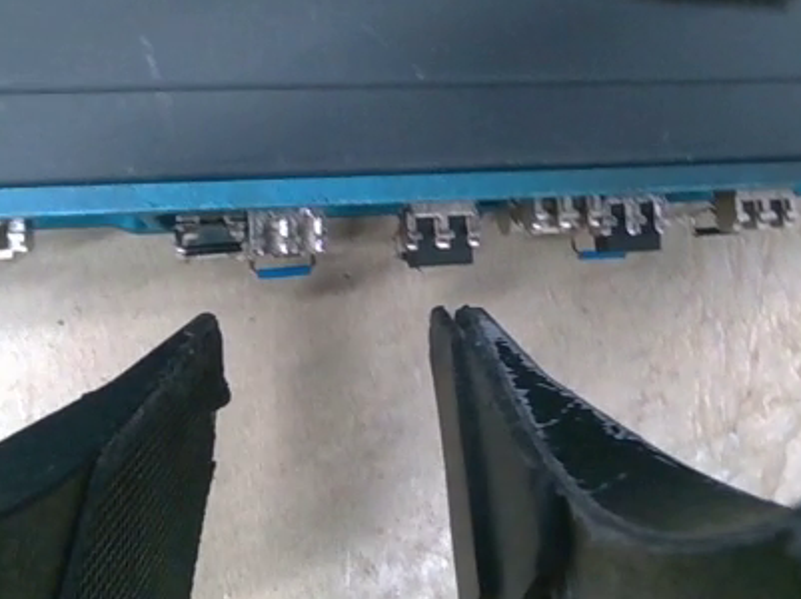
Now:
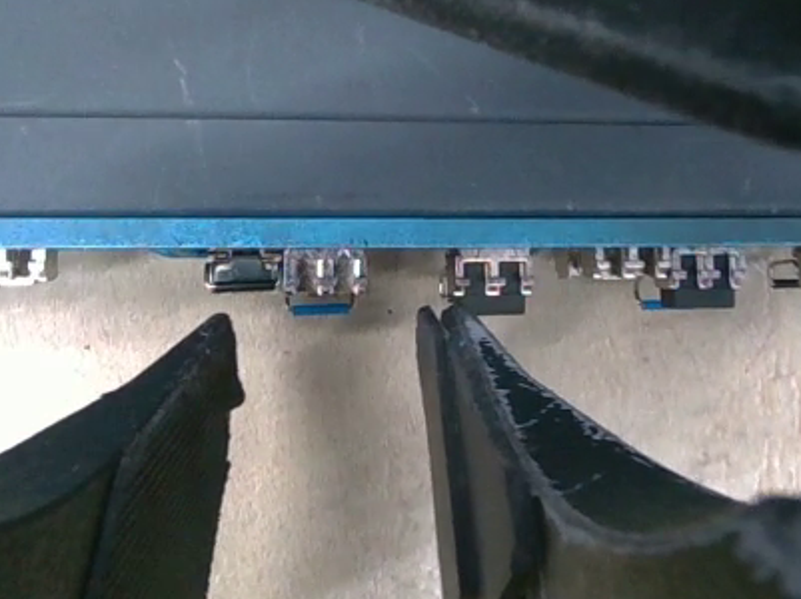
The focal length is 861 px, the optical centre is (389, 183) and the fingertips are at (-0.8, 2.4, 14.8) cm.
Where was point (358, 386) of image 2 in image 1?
[321, 347]
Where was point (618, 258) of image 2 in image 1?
[555, 209]
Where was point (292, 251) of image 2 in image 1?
[258, 212]
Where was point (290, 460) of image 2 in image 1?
[260, 420]
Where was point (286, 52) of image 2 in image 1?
[247, 30]
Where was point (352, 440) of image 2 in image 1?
[318, 398]
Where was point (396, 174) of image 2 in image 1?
[351, 136]
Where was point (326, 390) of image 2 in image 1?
[291, 352]
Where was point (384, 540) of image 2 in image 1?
[351, 489]
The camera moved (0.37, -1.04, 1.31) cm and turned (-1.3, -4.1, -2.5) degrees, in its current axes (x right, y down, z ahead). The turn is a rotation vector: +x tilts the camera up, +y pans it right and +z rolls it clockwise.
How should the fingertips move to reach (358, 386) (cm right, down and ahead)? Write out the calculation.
Same point in image 1: (321, 347)
Lens distortion: small
Corrected for the turn = (321, 347) rotated by (1.3, 4.1, 2.5) degrees = (376, 325)
Shift in y = 325 − 386 = -61 px
Pixels from centre = 325 − 183 = 142 px
Depth = (focal length × move down − pixels from centre × move ahead) / shift = (861 × (-1.04) − 142 × 1.31) / (-61) = (-895.44 − 186.02) / (-61) = -1081.46 / (-61) = 17.7 cm
Right of the camera = (x − centre x) × depth / focal length = (358 − 389) × 17.7 / 861 = -0.6 cm
Down from the camera = (y − centre y) × depth / focal length = (386 − 183) × 17.7 / 861 = 4.2 cm
Offset = (right, down, depth) − fingertips = (-0.6, 4.2, 17.7) − (-0.8, 2.4, 14.8) = (0.2, 1.8, 2.9) cm
Between the fingers? no
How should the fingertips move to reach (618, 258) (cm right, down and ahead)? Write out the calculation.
Same point in image 1: (555, 209)
Lens distortion: small
Corrected for the turn = (555, 209) rotated by (1.3, 4.1, 2.5) degrees = (619, 198)
Shift in y = 198 − 258 = -60 px
Pixels from centre = 198 − 183 = 15 px
Depth = (focal length × move down − pixels from centre × move ahead) / shift = (861 × (-1.04) − 15 × 1.31) / (-60) = (-895.44 − 19.65) / (-60) = -915.09 / (-60) = 15.3 cm
Right of the camera = (x − centre x) × depth / focal length = (618 − 389) × 15.3 / 861 = 4.1 cm
Down from the camera = (y − centre y) × depth / focal length = (258 − 183) × 15.3 / 861 = 1.3 cm
Offset = (right, down, depth) − fingertips = (4.1, 1.3, 15.3) − (-0.8, 2.4, 14.8) = (4.9, -1.1, 0.5) cm
Between the fingers? maybe
